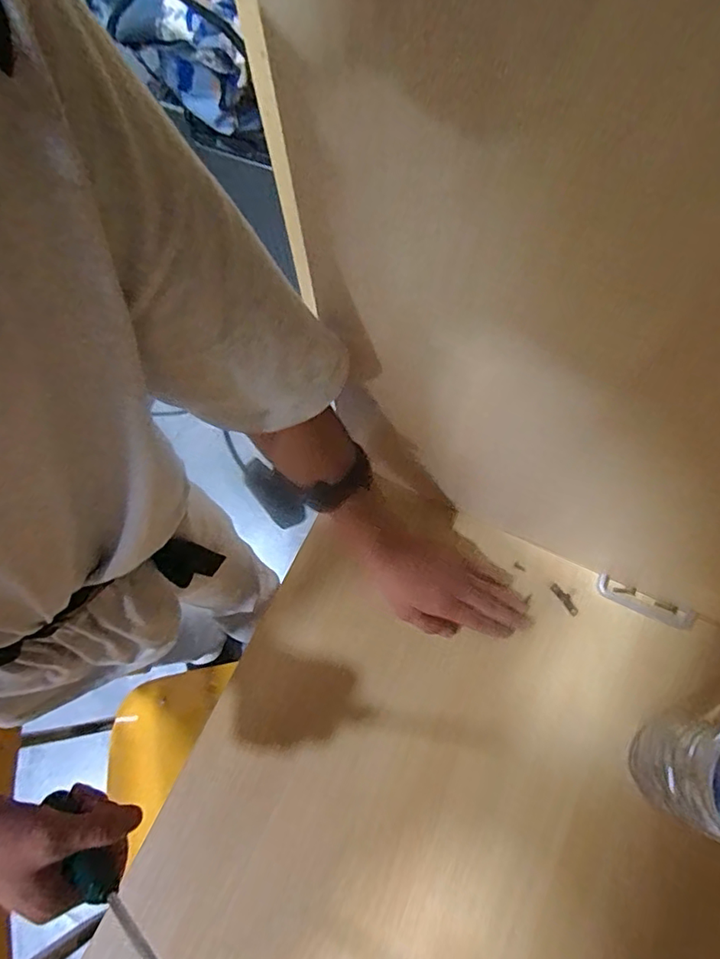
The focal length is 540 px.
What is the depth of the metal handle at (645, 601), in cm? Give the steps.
Edge pixels: (596, 583), (693, 625)
Physical size ~ 11.5 cm
Apparent size = sqrt((693 - 596)**2 + (625 - 583)**2) = 106 px
Depth = focal length * physical size / apparent size = 540 * 11.5 / 106 = 58.6 cm
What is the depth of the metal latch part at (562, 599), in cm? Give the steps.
Edge pixels: (552, 583), (577, 614)
Physical size ~ 4.5 cm
Apparent size = sqrt((577 - 552)**2 + (614 - 583)**2) = 40 px
Depth = focal length * physical size / apparent size = 540 * 4.5 / 40 = 60.8 cm
